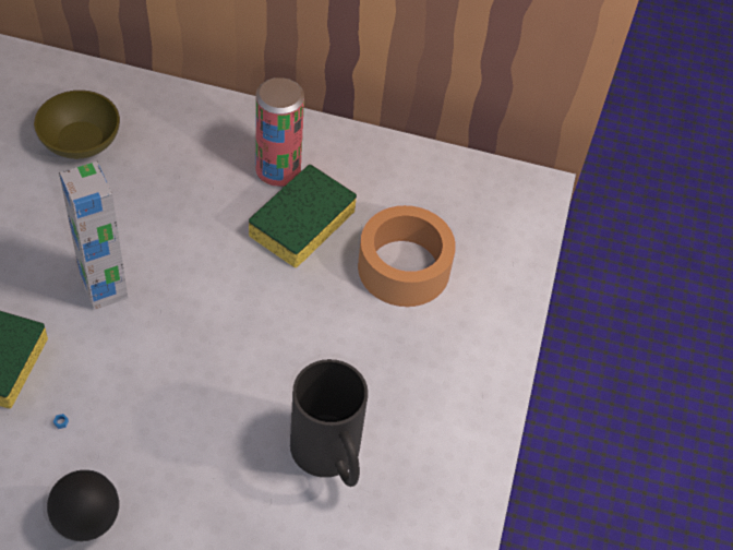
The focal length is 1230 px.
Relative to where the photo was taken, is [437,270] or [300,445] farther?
[437,270]

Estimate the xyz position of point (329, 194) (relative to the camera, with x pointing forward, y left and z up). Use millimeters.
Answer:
(1401, 42, 91)

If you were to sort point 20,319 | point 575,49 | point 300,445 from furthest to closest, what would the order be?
point 575,49, point 20,319, point 300,445

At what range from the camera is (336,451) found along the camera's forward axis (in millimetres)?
1189

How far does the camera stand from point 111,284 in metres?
1.304

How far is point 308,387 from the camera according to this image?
1209 mm

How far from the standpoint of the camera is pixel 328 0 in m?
1.442

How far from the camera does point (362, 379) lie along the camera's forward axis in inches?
46.24

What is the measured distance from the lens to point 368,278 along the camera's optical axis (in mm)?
1352

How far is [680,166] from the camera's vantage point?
2.529m

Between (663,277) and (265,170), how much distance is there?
3.846 feet

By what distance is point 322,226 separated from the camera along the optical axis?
4.508 ft

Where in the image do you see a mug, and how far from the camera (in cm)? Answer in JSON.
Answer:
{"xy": [328, 403], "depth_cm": 124.9}

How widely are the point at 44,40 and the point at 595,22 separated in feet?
2.383

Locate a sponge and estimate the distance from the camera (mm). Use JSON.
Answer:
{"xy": [0, 358], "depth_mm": 1251}

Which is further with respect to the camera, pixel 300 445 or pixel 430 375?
pixel 430 375

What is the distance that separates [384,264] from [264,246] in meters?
0.147

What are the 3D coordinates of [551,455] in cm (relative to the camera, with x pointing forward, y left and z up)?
(212.4, -31.9, -31.2)

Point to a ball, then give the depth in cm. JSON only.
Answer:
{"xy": [83, 505], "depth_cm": 113.1}

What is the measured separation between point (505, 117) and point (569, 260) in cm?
89.2
